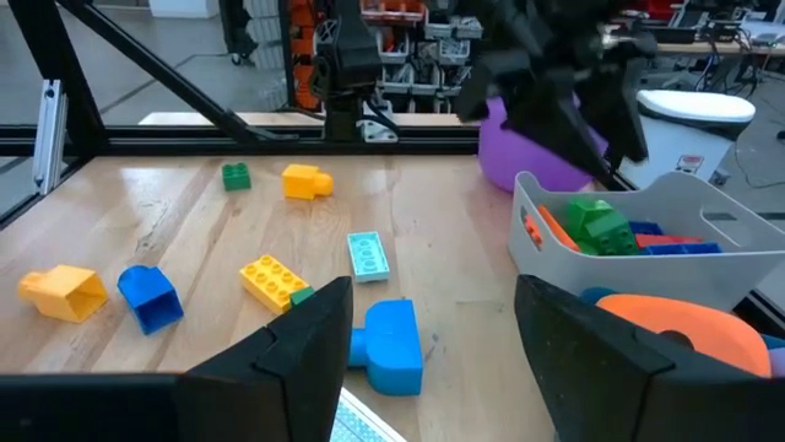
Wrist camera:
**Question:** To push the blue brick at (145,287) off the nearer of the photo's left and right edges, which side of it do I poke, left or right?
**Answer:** Right

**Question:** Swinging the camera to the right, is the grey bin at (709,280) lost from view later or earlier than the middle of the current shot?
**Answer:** Later

